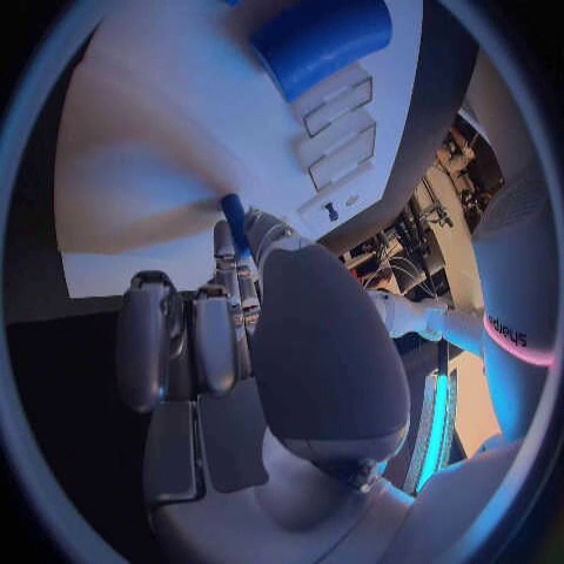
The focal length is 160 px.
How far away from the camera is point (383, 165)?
0.172 m

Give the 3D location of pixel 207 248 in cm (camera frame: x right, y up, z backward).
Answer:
(-8.8, 3.3, -18.6)

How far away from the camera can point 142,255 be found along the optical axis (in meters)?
0.131

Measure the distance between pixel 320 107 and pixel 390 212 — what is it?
1.586 ft

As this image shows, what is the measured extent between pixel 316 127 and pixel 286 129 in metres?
0.022

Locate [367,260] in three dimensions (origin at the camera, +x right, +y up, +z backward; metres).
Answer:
(0.952, 0.178, -1.519)

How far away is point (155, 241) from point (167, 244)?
0.015 metres

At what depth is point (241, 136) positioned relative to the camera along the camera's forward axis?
8.8cm

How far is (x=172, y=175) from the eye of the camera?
86 mm

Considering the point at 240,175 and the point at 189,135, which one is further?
the point at 240,175

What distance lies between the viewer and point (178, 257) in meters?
0.170

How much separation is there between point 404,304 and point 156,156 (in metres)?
0.573

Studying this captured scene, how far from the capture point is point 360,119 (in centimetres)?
8.6

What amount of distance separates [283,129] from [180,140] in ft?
0.232

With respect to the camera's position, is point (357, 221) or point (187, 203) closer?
point (187, 203)

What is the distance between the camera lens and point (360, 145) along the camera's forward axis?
10.8cm

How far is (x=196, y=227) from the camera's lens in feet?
0.476

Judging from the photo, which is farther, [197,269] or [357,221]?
[357,221]

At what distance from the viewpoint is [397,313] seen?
0.374 metres

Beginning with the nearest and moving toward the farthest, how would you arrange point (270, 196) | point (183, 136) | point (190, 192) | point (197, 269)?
point (183, 136)
point (190, 192)
point (270, 196)
point (197, 269)

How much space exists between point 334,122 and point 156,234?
0.552 feet

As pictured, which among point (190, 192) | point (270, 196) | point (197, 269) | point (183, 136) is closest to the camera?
point (183, 136)

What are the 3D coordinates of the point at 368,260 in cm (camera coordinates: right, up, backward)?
(96.3, 17.7, -151.2)
